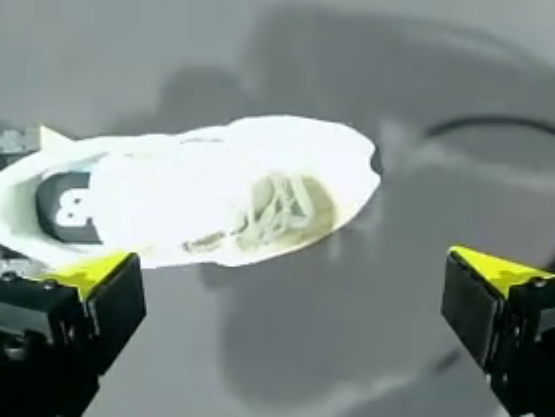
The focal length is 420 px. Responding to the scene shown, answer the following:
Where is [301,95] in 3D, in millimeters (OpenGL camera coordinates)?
(20, 95, -348)

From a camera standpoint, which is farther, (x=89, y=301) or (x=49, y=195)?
(x=49, y=195)

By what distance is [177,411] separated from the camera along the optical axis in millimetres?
365

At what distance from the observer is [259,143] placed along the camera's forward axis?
0.275 m

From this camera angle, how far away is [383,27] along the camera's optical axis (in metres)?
0.346

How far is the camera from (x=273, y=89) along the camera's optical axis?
0.346 meters

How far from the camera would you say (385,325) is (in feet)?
1.203

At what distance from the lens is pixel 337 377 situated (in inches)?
14.50

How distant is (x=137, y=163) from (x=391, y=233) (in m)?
0.218

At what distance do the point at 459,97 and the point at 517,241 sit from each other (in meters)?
0.154

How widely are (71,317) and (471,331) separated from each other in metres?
0.092

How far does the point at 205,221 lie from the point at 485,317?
211 millimetres

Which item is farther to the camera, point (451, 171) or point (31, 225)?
point (451, 171)

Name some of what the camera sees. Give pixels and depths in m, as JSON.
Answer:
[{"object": "sneaker", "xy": [187, 195], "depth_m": 0.268}]

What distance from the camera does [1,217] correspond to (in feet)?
0.789

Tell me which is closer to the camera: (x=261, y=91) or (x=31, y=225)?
(x=31, y=225)

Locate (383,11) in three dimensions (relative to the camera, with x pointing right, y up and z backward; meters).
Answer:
(0.097, 0.176, -0.345)

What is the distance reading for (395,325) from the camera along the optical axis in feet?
1.205
